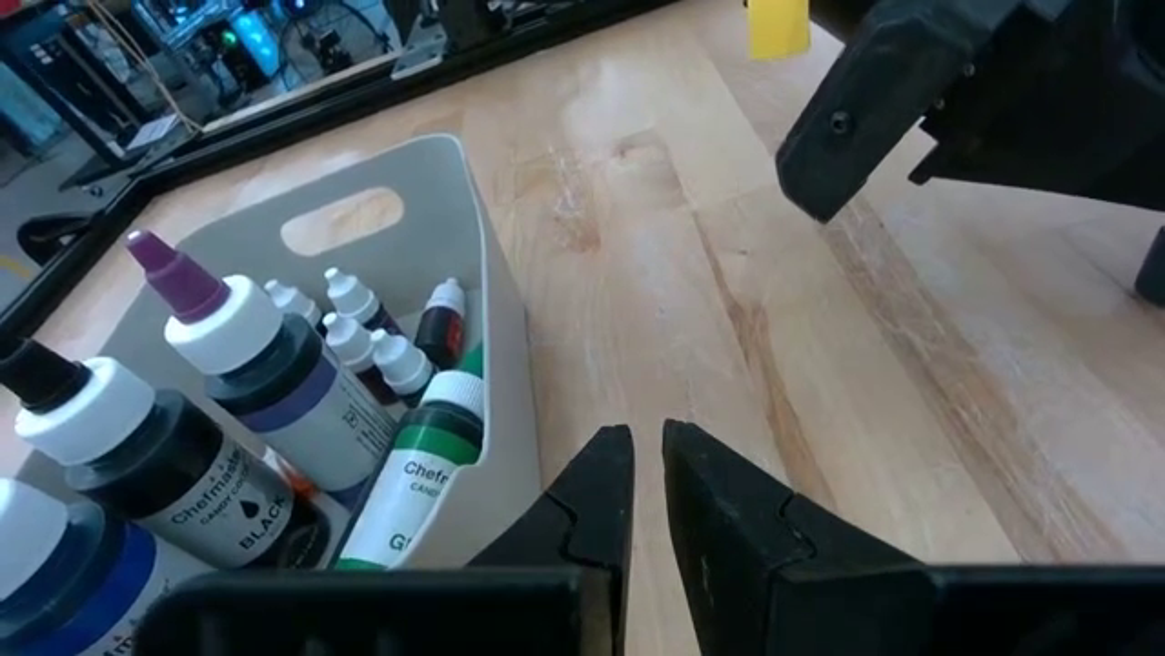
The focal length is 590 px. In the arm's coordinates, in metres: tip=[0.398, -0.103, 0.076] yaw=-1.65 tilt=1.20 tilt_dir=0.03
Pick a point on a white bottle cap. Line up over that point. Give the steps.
White bottle cap: at (33, 516)
Going straight down, the gripper lands at: (705, 613)
Error right in the image ≈ -0.140 m
Error up in the image ≈ 0.003 m
Image right, in the arm's axes = (cos(yaw), sin(yaw)) = (cos(-1.65), sin(-1.65)) = (-0.079, -0.997)
Image up, in the arm's axes = (-sin(yaw), cos(yaw)) = (0.997, -0.079)
Move = error right × image right + error up × image up = -0.140 × (-0.079, -0.997) + 0.003 × (0.997, -0.079) = (0.014, 0.139) m
Goal = tip + move = (0.398, -0.103) + (0.014, 0.139) = (0.412, 0.036) m
Length of the move = √(0.014² + 0.139²) = 0.140 m
Lined up to begin with (within 0.02 m)? 0.140 ≥ 0.02, so no
